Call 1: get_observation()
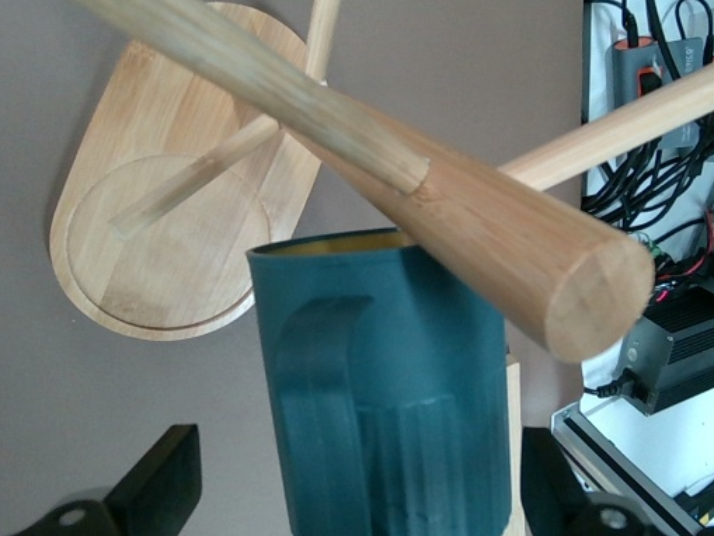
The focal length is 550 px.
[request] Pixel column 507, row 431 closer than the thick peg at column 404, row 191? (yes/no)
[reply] no
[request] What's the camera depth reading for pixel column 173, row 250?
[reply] about 35.1 centimeters
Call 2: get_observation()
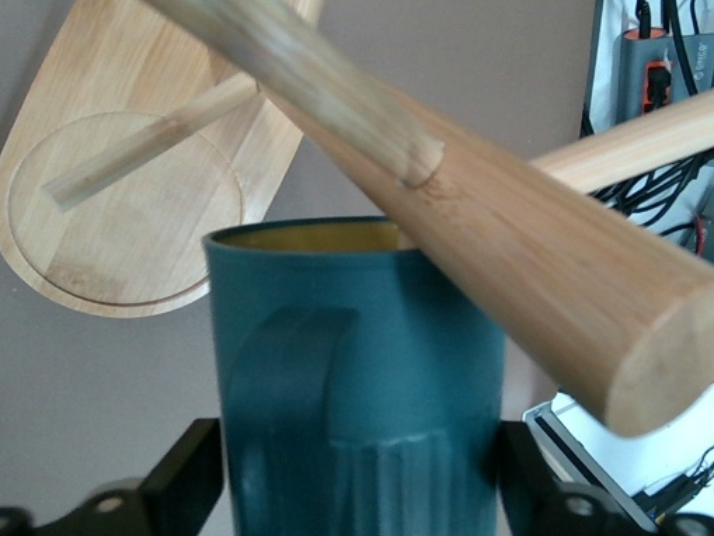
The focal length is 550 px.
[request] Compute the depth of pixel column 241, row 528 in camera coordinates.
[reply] about 12.6 centimeters
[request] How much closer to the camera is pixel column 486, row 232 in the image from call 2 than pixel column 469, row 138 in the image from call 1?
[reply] 32.9 centimeters
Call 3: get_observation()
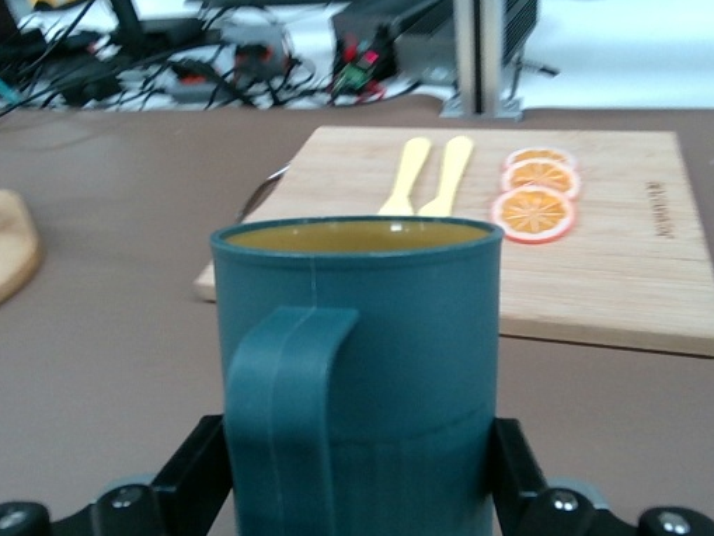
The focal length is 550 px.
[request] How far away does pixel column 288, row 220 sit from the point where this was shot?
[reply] about 16.6 centimeters
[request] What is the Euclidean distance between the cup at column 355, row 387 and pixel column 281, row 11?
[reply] about 106.3 centimeters
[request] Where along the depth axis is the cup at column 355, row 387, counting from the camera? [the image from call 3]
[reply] about 11.7 centimeters
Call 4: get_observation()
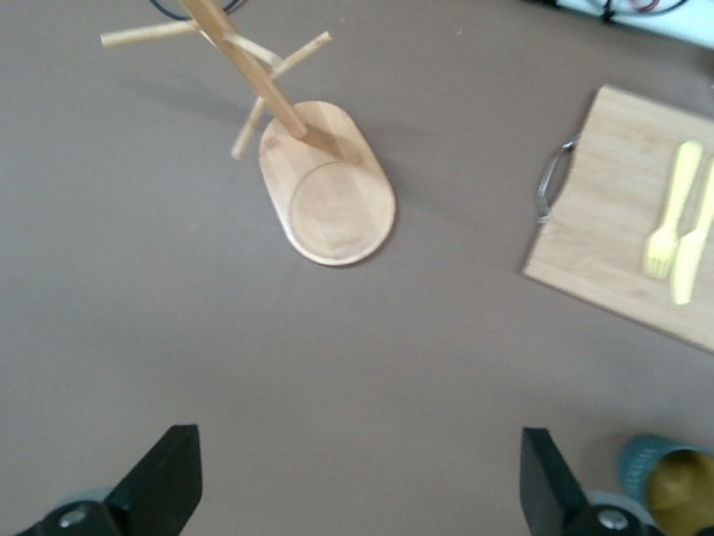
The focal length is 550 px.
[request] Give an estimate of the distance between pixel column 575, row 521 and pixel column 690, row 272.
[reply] about 54.2 centimeters
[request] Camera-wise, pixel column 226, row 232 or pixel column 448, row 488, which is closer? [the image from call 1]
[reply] pixel column 448, row 488
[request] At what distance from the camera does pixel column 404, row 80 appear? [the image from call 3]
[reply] about 67.5 centimeters
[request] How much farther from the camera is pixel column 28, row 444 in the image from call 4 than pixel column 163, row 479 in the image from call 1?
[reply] 56.2 centimeters
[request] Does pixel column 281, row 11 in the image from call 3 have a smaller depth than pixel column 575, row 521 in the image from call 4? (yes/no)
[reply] no
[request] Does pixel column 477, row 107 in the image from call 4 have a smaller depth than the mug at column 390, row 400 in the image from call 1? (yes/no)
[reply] no
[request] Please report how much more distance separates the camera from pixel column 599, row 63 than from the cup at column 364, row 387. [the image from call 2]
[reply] about 29.3 centimeters
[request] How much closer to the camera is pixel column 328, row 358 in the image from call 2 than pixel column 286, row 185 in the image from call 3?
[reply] 35.9 centimeters
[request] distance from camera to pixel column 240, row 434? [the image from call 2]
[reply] about 11.6 centimeters
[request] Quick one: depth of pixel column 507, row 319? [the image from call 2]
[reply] about 7.8 centimeters
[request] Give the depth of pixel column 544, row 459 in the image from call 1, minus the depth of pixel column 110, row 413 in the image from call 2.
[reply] -26.3 centimeters
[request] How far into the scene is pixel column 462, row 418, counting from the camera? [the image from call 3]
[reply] about 13.0 centimeters
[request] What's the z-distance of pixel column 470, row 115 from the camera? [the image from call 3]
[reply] about 54.1 centimeters
